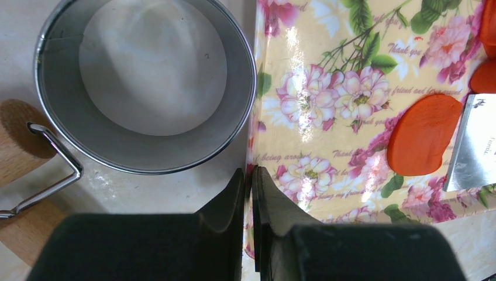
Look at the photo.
Measured sideways from the fingers, the position of the floral tray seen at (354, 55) is 0.057 meters to the right.
In the pointing direction, the distance still to close between the jaws and the floral tray is 0.046 meters.
